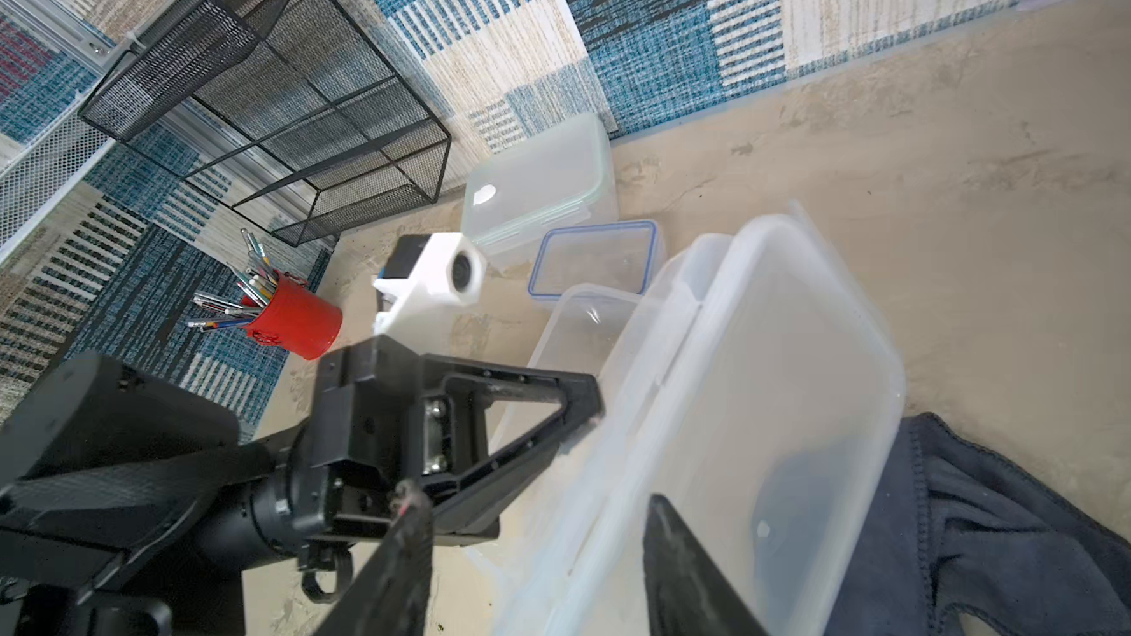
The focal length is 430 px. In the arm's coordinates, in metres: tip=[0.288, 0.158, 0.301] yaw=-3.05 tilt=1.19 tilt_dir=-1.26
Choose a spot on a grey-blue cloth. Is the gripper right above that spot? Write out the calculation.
Grey-blue cloth: at (974, 543)
Where the gripper would land: (740, 614)
Offset right in the picture ≈ 0.138 m
Offset up in the picture ≈ 0.027 m
Picture right, in the arm's axes = (cos(yaw), sin(yaw)) = (cos(-3.05), sin(-3.05)) = (-0.996, -0.091)
Picture up, in the arm's axes = (-sin(yaw), cos(yaw)) = (0.091, -0.996)
Move = offset right × picture right + offset up × picture up = 0.138 × (-0.996, -0.091) + 0.027 × (0.091, -0.996) = (-0.135, -0.039) m
Target = tip + move = (0.288, 0.158) + (-0.135, -0.039) = (0.153, 0.119) m
Distance to move = √((-0.135)² + (-0.039)²) = 0.141 m
Lined up (within 0.02 m)? 0.141 ≥ 0.02, so no
